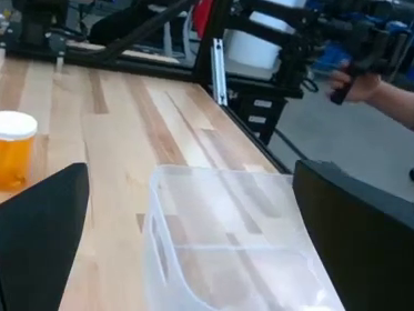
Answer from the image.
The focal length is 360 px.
gripper line-up move for the bin at 230,238 (cm; count left and up as positive): (-6.2, -18.1)
the bin at 230,238 forward separation from the jaw tips along the gripper's axis (cm): 19.7
